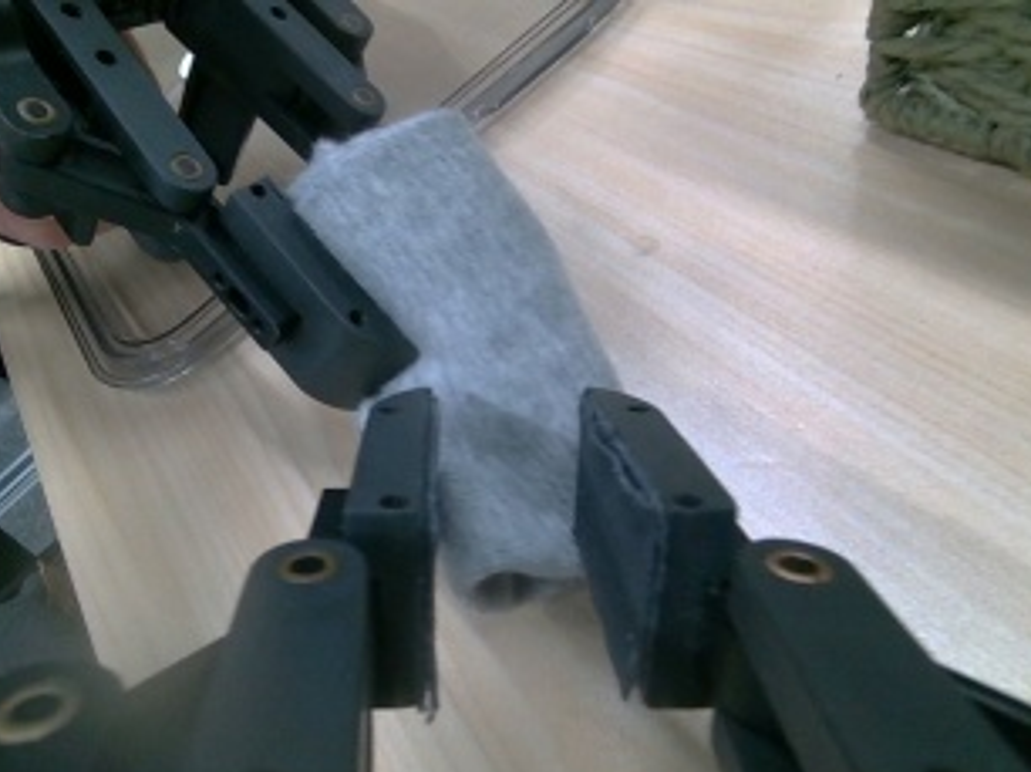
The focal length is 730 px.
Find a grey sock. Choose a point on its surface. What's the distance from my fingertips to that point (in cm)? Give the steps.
Where the fingertips would meet: at (501, 444), depth ~ 11.2 cm
Grey sock: at (405, 197), depth ~ 11.9 cm
Forward = object depth - fingertip depth = 11.9 - 11.2 = 0.7 cm
Right of the fingertips ~ -1.5 cm
Down from the fingertips ~ -4.0 cm
Straight-line distance = sqrt(forward**2 + right**2 + down**2) = sqrt(0.7**2 + (-1.5)**2 + (-4.0)**2) = 4.3 cm
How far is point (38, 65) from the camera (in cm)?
12.0
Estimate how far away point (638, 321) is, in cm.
15.2
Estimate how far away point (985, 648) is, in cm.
10.0
